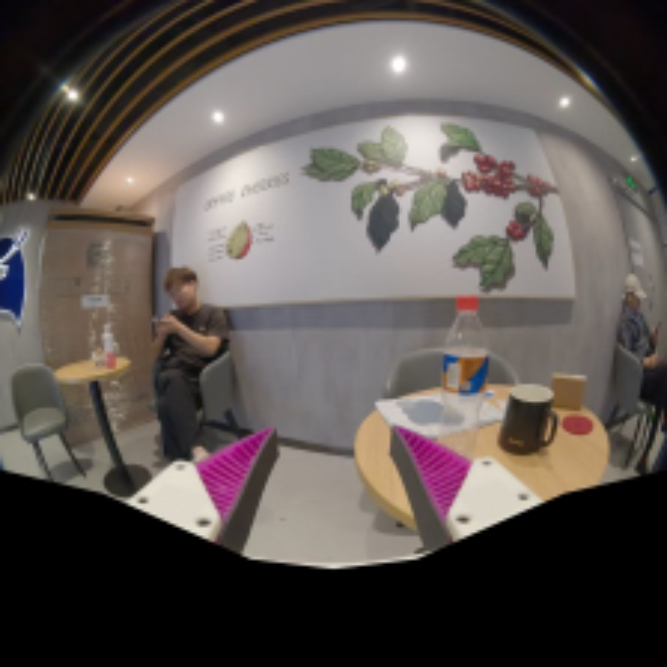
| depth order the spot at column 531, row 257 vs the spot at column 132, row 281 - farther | the spot at column 132, row 281 |
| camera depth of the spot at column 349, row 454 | 1.67m |
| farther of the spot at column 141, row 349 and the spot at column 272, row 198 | the spot at column 141, row 349 |
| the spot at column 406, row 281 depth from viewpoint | 1.37m |
